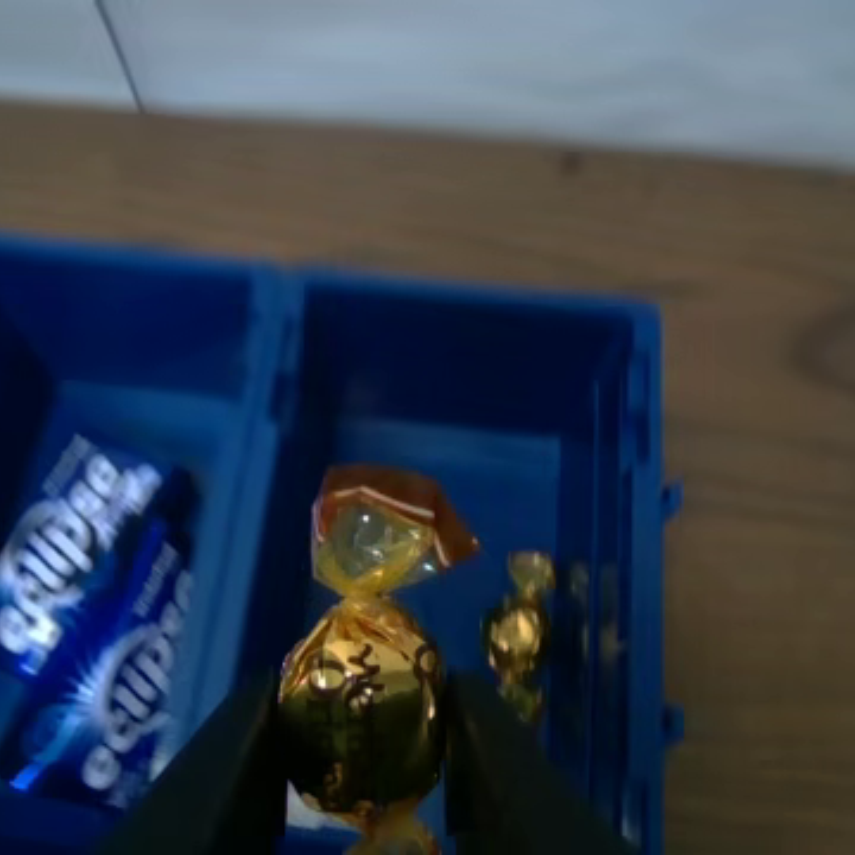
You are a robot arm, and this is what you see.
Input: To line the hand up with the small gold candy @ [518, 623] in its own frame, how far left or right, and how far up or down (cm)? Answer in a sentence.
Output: The sideways and vertical offset from the gripper's axis to the small gold candy @ [518, 623] is 4.1 centimetres to the right and 8.8 centimetres down.
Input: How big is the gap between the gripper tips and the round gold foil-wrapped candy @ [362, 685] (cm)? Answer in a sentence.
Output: The round gold foil-wrapped candy @ [362, 685] is 1.5 centimetres away.
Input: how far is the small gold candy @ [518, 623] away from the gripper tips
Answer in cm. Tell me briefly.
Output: 14.5 centimetres away.
